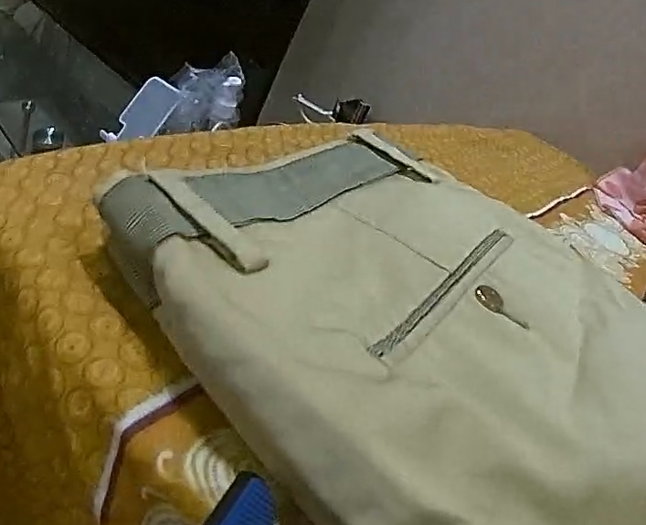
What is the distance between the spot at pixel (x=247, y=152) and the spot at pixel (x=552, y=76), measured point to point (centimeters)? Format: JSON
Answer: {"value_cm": 49.5}
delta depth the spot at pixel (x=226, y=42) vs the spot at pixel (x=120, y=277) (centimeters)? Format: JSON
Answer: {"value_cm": 53.9}
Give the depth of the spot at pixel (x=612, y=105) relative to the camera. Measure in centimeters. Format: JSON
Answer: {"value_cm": 57.6}
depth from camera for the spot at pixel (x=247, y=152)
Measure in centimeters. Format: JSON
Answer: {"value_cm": 27.0}
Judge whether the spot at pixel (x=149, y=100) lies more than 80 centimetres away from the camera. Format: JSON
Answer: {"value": false}
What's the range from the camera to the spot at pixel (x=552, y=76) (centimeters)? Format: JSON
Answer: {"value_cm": 61.8}
